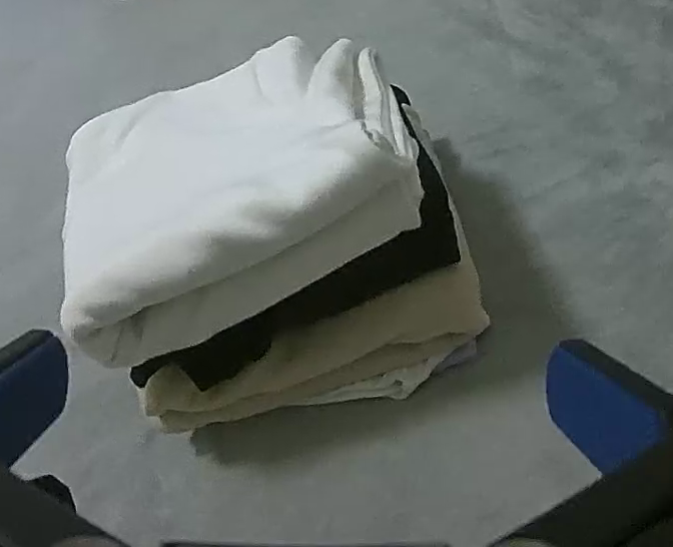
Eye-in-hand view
Measure the spot at [174, 266] to the spot at [651, 221], straight line. Answer in millimeters. -> ~241 millimetres.
Camera-to-spot at [174, 266] range, in millimeters? -> ~277 millimetres.
Nearer to camera: the spot at [148, 36], or the spot at [652, 235]? -> The spot at [652, 235].
